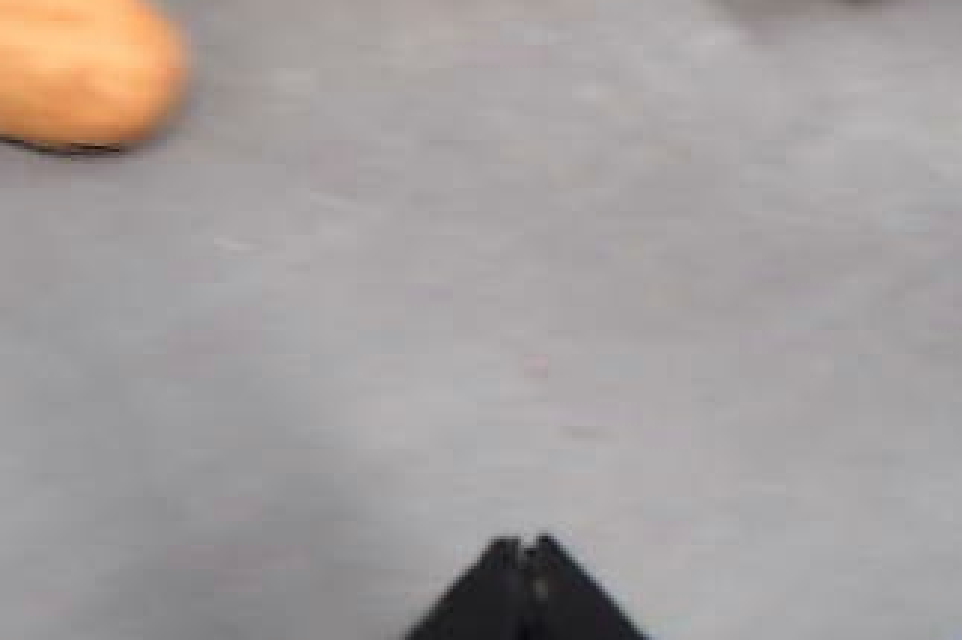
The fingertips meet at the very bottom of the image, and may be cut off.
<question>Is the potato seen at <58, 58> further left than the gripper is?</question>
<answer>yes</answer>
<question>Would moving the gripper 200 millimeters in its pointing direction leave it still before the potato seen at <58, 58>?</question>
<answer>yes</answer>
